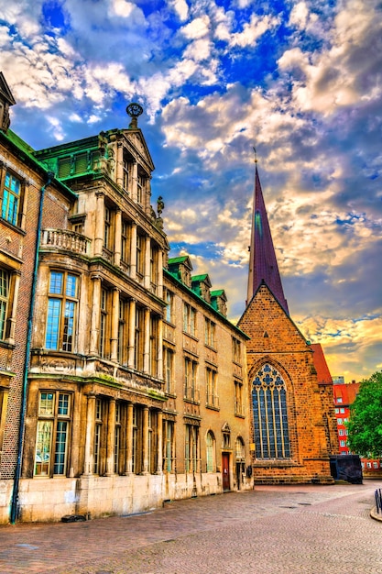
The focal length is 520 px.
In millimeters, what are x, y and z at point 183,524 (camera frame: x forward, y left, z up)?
(15875, 223, -7233)

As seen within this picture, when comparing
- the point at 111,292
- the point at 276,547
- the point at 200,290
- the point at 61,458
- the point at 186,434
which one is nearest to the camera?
the point at 276,547

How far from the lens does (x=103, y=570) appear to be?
29.2ft

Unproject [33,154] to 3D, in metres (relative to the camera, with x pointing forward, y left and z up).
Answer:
(23.94, 7.23, 6.07)

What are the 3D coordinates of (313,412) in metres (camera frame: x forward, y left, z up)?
(50.56, -11.90, -12.12)

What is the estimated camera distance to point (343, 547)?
38.2 feet

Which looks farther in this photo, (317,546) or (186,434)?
(186,434)

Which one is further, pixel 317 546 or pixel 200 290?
pixel 200 290

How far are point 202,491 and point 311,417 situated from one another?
2325cm

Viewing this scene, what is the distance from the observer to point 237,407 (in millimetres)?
39250

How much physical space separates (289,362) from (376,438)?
1073cm

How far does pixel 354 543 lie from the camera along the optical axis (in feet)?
40.3

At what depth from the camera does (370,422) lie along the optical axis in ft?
184

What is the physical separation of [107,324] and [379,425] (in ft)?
111

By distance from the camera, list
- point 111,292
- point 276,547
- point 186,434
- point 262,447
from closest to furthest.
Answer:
1. point 276,547
2. point 111,292
3. point 186,434
4. point 262,447

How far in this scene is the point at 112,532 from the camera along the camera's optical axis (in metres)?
14.0

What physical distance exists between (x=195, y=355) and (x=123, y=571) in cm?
2340

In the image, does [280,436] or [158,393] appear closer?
[158,393]

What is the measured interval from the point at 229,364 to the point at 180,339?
922 centimetres

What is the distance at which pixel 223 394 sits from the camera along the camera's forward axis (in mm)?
36281

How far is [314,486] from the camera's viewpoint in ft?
150

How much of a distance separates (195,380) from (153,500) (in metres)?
10.8

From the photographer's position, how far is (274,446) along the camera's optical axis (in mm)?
50406
